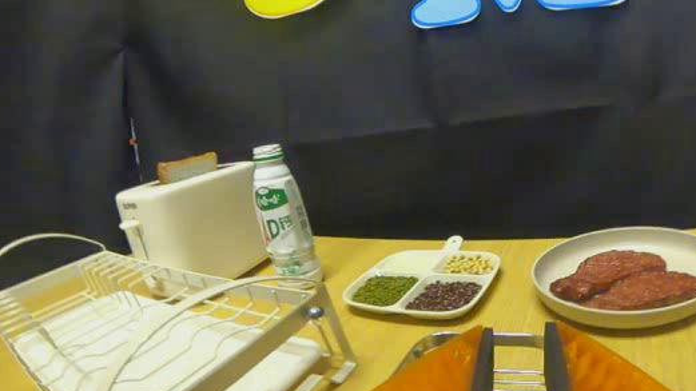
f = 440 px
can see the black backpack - N
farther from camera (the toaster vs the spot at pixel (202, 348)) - The toaster
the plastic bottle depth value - 20.9 in
